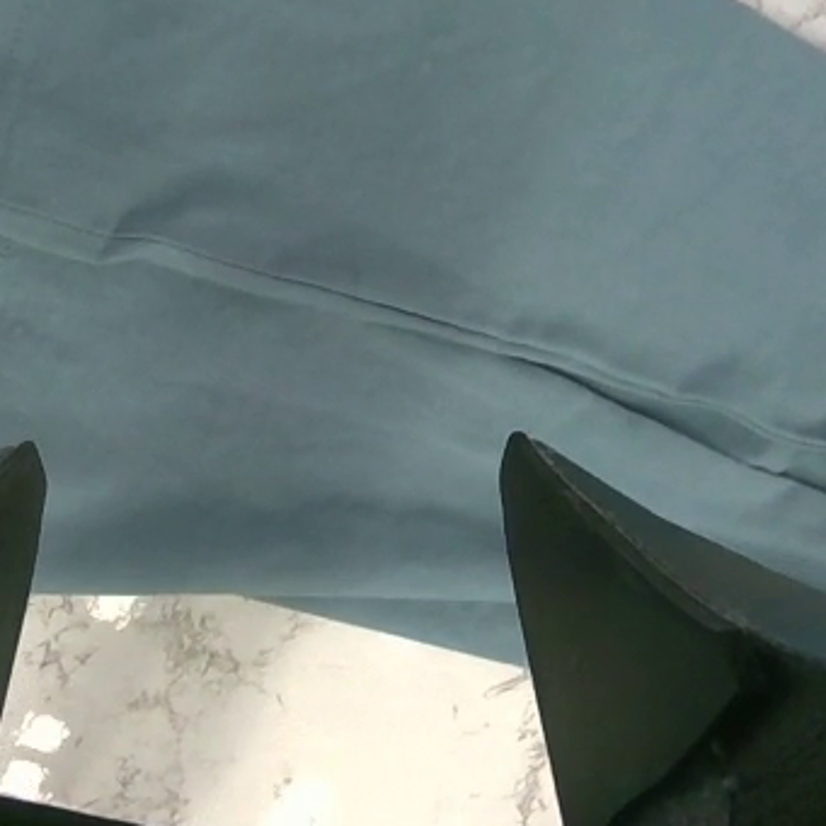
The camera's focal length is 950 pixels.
[request] Robot, how far are your fingertips from the blue cloth at pixel (320, 170)?
[reply] 147mm
